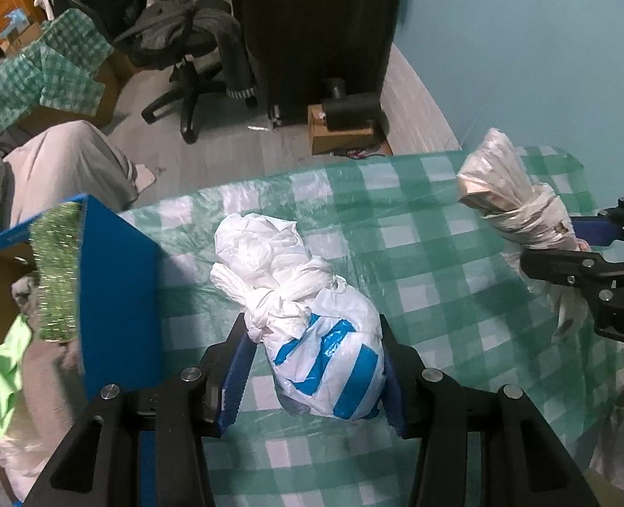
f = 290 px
How far back is the surface at (96, 158) relative to the surface at (393, 395), as seen by the camera in millimeters? No need to be exact.
735
whether the surface at (264, 359) is farther from the viewer than the surface at (251, 20)
Answer yes or no.
No.
310 millimetres: is the surface at (70, 317) farther than that from the camera? Answer yes or no.
No.
Work out how far the surface at (184, 28) is from the camera's viewpoint. (Unit: millimeters) No need to be exact.
634
How far is the surface at (184, 28) to the surface at (70, 317) in millimeters? No need to be exact.
943
what depth is the surface at (547, 284) at
(Unit: millimeters) No need to be exact.
124
